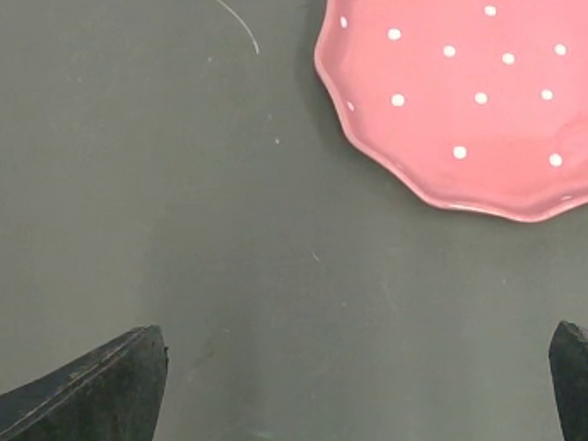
> Can you measure point 580,194 to point 448,158?
A) 4 cm B) 7 cm
B) 7 cm
> Which is nearer in depth, point 146,139 or point 523,383?
A) point 523,383 B) point 146,139
A) point 523,383
> how far between point 390,197 and point 523,383
A) 24 cm B) 12 cm
B) 12 cm
> How far from point 146,139 is point 570,93?
A) 23 cm B) 36 cm
A) 23 cm
> What's the camera's distance to point 448,158?
A) 34 cm B) 23 cm
A) 34 cm
> hey which is further back, point 580,194 or point 274,19
A) point 274,19 B) point 580,194
A) point 274,19
